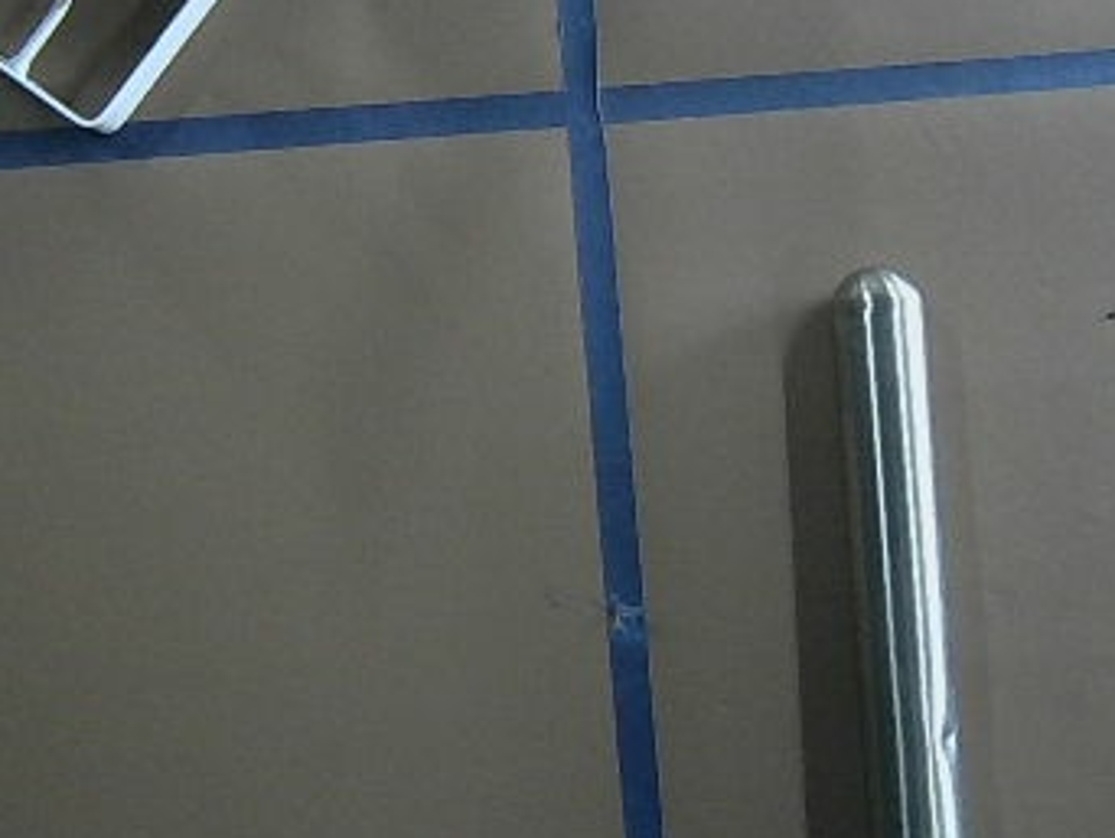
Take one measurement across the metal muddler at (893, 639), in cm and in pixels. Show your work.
True span: about 2.1 cm
Opposite edges: (862, 641), (946, 636)
Span in pixels = sqrt((946 - 862)^2 + (641 - 636)^2) = 84 px
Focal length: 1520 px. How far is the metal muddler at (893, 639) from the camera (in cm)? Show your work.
Distance from the camera = focal length * true span / span in pixels = 1520 * 2.1 / 84 = 38.0 cm
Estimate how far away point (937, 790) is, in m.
0.376
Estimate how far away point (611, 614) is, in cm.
39.1
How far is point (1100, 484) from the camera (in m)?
0.402
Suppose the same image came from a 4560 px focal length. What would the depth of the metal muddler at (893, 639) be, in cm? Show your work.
Distance from the camera = focal length * true span / span in pixels = 4560 * 2.1 / 84 = 114.0 cm
